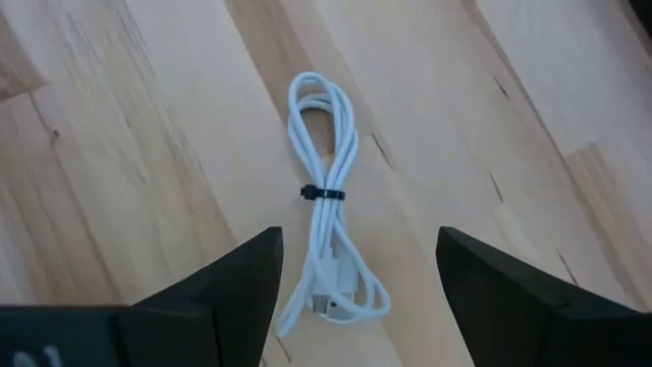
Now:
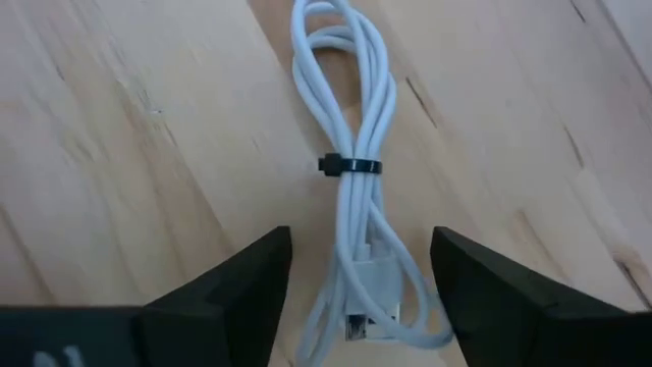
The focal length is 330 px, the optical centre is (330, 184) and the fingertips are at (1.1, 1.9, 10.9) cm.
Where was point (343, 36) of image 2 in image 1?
[325, 100]
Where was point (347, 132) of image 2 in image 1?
[322, 169]
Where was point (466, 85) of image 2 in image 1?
[416, 141]
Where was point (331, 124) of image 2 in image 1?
[310, 164]
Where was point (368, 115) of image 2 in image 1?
[337, 158]
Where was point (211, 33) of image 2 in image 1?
[235, 100]
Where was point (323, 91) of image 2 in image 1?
[306, 139]
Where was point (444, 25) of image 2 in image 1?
[402, 98]
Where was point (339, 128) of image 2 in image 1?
[316, 167]
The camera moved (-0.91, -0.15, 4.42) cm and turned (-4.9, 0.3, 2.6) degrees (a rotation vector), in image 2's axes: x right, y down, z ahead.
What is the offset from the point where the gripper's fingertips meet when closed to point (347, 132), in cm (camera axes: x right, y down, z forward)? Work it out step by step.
Match in image 1: (322, 169)
Lens distortion: small
Without the rotation = (322, 169) rotated by (4.9, -0.3, -2.6) degrees = (319, 141)
Shift in x = 319 - 347 = -28 px
Pixels from centre = 319 - 330 = -11 px
Depth = (focal length * move right - pixels from centre * move ahead) / shift = (330 * (-0.91) - (-11) * 4.42) / (-28) = (-300.3 - (-48.62)) / (-28) = -251.68 / (-28) = 9.0 cm
Right of the camera = (x - centre x) * depth / focal length = (347 - 330) * 9.0 / 330 = 0.5 cm
Down from the camera = (y - centre y) * depth / focal length = (132 - 184) * 9.0 / 330 = -1.4 cm
Offset = (right, down, depth) - fingertips = (0.5, -1.4, 9.0) - (1.1, 1.9, 10.9) = (-0.6, -3.3, -1.9) cm
If I closed now, would that point be between the fingertips? no
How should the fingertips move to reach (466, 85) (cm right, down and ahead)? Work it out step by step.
Match in image 1: (416, 141)
Lens distortion: small
Without the rotation = (416, 141) rotated by (4.9, -0.3, -2.6) degrees = (413, 108)
Shift in x = 413 - 466 = -53 px
Pixels from centre = 413 - 330 = 83 px
Depth = (focal length * move right - pixels from centre * move ahead) / shift = (330 * (-0.91) - 83 * 4.42) / (-53) = (-300.3 - 366.86) / (-53) = -667.16 / (-53) = 12.6 cm
Right of the camera = (x - centre x) * depth / focal length = (466 - 330) * 12.6 / 330 = 5.2 cm
Down from the camera = (y - centre y) * depth / focal length = (85 - 184) * 12.6 / 330 = -3.8 cm
Offset = (right, down, depth) - fingertips = (5.2, -3.8, 12.6) - (1.1, 1.9, 10.9) = (4.1, -5.7, 1.7) cm
If I closed now, would that point be between the fingertips? no
